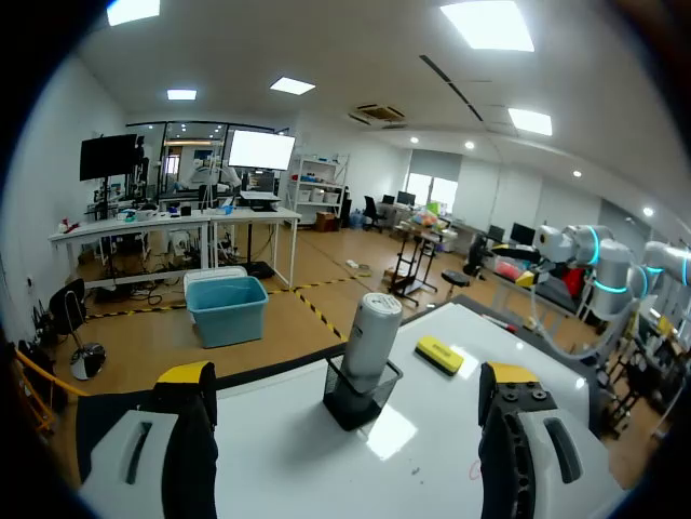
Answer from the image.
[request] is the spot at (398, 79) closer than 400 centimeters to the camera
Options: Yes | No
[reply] Yes
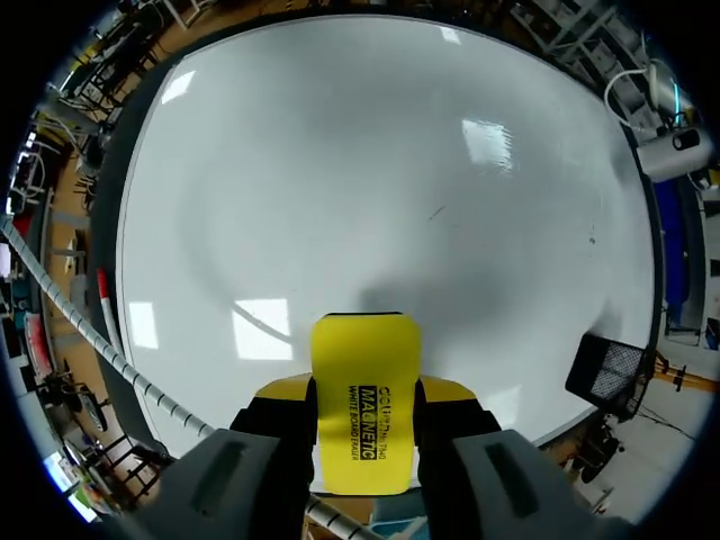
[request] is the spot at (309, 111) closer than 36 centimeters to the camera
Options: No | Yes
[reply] Yes
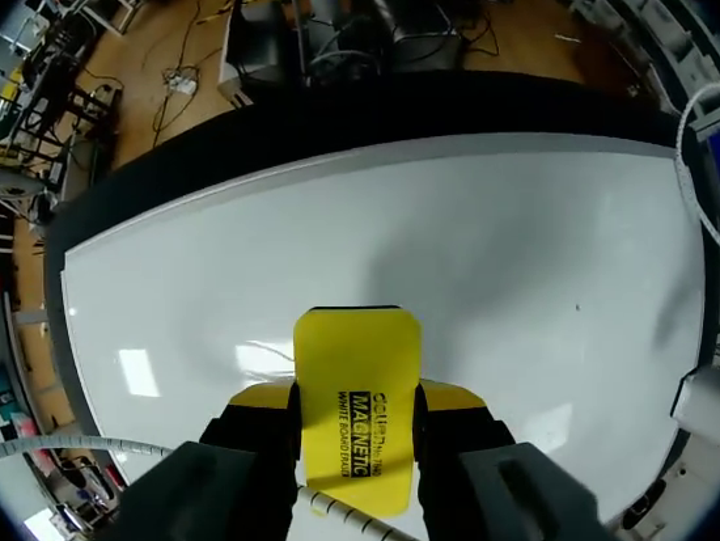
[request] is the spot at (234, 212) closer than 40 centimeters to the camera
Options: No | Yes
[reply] Yes
